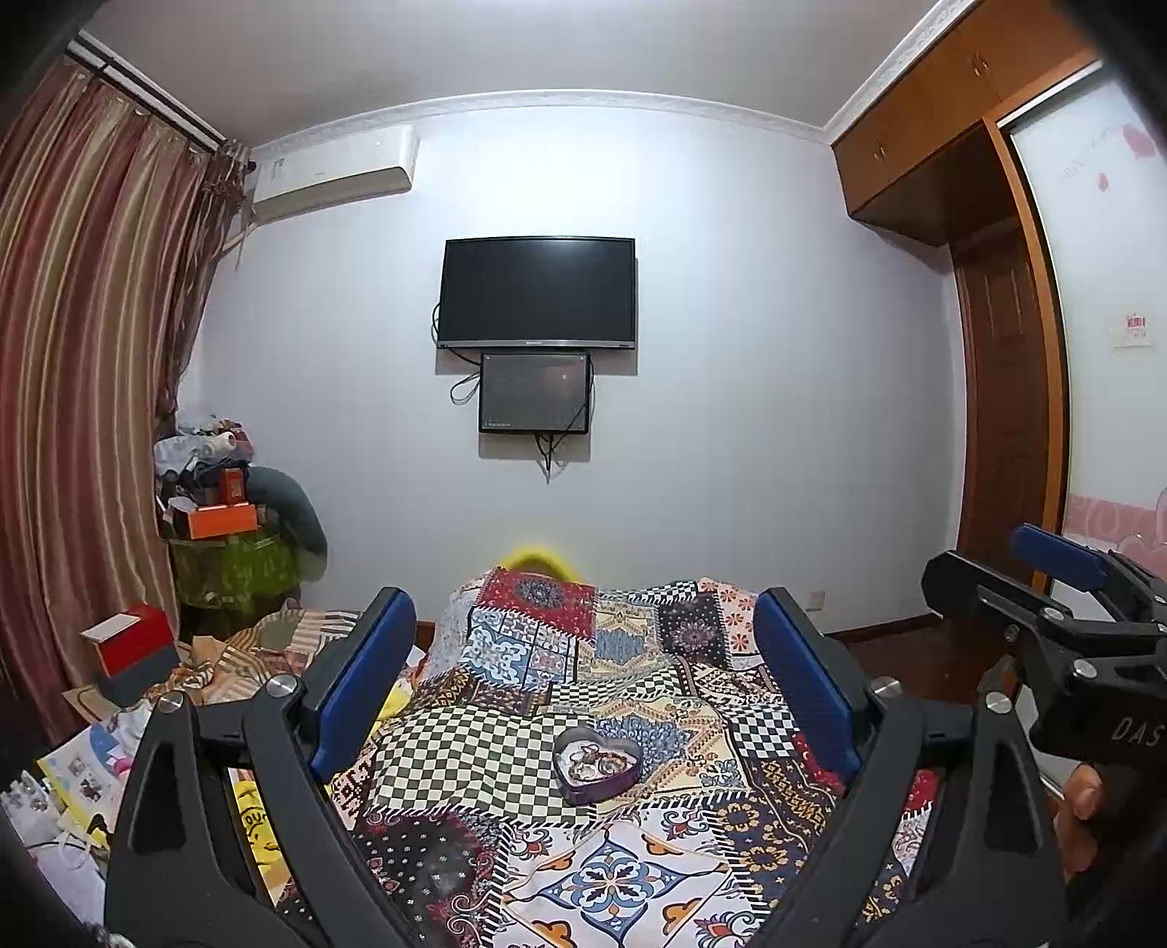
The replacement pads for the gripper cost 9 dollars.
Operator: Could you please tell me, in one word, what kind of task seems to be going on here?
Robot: Grasping
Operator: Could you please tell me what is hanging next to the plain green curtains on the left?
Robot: The curtains are actually striped in reddish and golden tones rather than plain green, and a white air conditioner is mounted on the wall next to them.
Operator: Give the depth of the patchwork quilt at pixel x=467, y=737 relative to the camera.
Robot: 44.8 cm
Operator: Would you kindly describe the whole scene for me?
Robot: This is a bedroom seen from behind black gripper jaws with blue pads, which reach out over a bed with a patterned patchwork cover. A heart-shaped container holding small items sits on the bed, and two dark screens hang on the pale wall beyond. There are striped curtains and a cluttered pile on the left, with wooden cabinets and a door on the right.
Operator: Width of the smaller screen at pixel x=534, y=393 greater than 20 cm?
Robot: yes
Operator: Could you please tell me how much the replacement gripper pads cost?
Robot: The replacement gripper pads cost 9 dollars.
